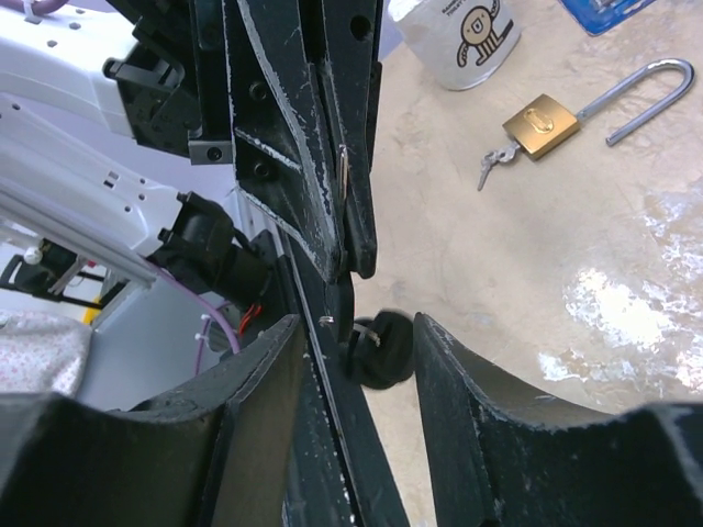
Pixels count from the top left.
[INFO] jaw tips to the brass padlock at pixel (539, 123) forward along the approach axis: 10.3 in.
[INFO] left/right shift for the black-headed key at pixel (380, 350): Right: 0.4 in.
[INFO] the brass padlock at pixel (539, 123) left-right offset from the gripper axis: Right: 6.3 in.
